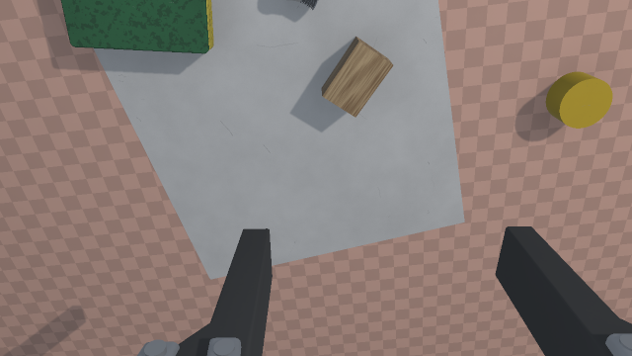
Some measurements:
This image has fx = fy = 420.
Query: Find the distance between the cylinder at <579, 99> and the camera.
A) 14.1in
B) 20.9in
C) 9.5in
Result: A) 14.1in
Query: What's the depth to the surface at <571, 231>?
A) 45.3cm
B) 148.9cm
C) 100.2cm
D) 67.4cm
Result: A) 45.3cm
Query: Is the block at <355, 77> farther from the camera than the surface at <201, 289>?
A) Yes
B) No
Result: B) No
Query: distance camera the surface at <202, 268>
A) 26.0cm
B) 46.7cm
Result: B) 46.7cm
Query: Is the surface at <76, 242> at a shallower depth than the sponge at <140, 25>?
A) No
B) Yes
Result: A) No
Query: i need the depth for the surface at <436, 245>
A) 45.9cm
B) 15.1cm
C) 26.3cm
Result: A) 45.9cm
